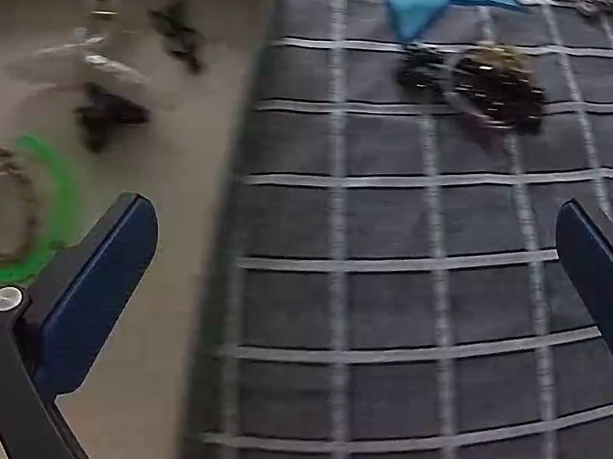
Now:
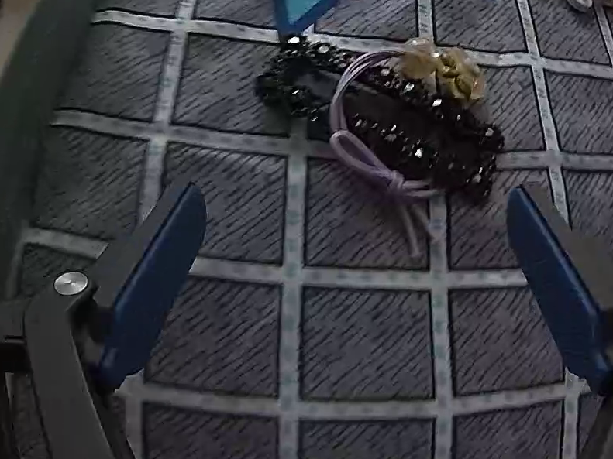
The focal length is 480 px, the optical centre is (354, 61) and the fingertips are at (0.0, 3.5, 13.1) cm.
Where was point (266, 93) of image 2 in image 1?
[400, 79]
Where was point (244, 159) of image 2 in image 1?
[394, 118]
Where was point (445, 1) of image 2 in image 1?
[499, 17]
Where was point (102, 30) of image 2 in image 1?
[280, 50]
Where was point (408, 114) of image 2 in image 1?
[487, 83]
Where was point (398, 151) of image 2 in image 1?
[486, 104]
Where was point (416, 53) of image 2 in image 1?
[488, 49]
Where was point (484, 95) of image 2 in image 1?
[532, 71]
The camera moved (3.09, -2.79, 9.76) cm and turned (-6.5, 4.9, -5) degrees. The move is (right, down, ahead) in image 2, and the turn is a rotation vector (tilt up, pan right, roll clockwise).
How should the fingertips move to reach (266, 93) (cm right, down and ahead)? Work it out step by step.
Match in image 1: (400, 79)
Lens distortion: small
Without the rotation = (400, 79) rotated by (6.5, -4.9, 5) degrees = (360, 27)
Shift in x = 360 - 266 = 94 px
Pixels from centre = 360 - 354 = 6 px
Depth = (focal length · move right - pixels from centre · move ahead) / shift = (480 · 3.09 - 6 · 9.76) / 94 = (1483.2 - 58.56) / 94 = 1424.64 / 94 = 15.2 cm
Right of the camera = (x - centre x) · depth / focal length = (266 - 354) · 15.2 / 480 = -2.8 cm
Down from the camera = (y - centre y) · depth / focal length = (93 - 61) · 15.2 / 480 = 1.0 cm
Offset = (right, down, depth) - fingertips = (-2.8, 1.0, 15.2) - (0.0, 3.5, 13.1) = (-2.8, -2.5, 2.1) cm
If I closed now, would that point be between the fingertips? no
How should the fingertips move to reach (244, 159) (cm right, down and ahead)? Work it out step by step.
Match in image 1: (394, 118)
Lens distortion: small
Without the rotation = (394, 118) rotated by (6.5, -4.9, 5) degrees = (350, 65)
Shift in x = 350 - 244 = 106 px
Pixels from centre = 350 - 354 = -4 px
Depth = (focal length · move right - pixels from centre · move ahead) / shift = (480 · 3.09 - (-4) · 9.76) / 106 = (1483.2 - (-39.04)) / 106 = 1522.24 / 106 = 14.4 cm
Right of the camera = (x - centre x) · depth / focal length = (244 - 354) · 14.4 / 480 = -3.3 cm
Down from the camera = (y - centre y) · depth / focal length = (159 - 61) · 14.4 / 480 = 2.9 cm
Offset = (right, down, depth) - fingertips = (-3.3, 2.9, 14.4) - (0.0, 3.5, 13.1) = (-3.3, -0.6, 1.3) cm
If I closed now, would that point be between the fingertips? maybe
